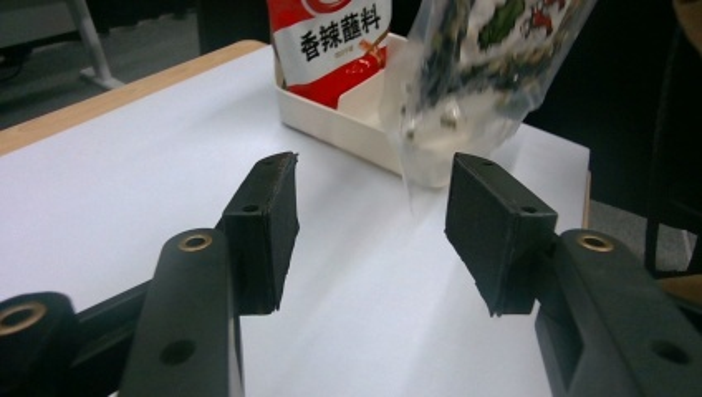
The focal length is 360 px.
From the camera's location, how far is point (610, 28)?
23.97 inches

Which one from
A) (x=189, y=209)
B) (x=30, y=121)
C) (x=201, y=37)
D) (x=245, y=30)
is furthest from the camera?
(x=201, y=37)

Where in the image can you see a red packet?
[331,42]

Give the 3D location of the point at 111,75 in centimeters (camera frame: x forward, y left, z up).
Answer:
(176.7, 118.5, 61.4)

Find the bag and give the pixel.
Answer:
[472,66]

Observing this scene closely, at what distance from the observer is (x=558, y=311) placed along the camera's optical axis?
72 mm

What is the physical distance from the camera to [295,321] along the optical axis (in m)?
0.25

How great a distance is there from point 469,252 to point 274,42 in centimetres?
31.8

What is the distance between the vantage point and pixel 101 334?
63 millimetres

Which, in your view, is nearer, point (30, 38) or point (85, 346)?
point (85, 346)

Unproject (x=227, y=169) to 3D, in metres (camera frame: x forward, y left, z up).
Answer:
(0.361, 0.124, 0.030)

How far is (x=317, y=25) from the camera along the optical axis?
0.36 metres

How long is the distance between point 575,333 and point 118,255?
0.992ft

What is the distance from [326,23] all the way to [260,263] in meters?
0.35

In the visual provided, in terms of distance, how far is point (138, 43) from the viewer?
2.06 metres

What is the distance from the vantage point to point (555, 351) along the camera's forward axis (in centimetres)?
7.1

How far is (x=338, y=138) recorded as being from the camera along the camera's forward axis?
1.268 ft

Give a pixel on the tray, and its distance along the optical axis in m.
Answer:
[331,116], 0.372 m

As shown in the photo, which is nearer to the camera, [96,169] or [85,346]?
[85,346]

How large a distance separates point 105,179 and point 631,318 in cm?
38.8
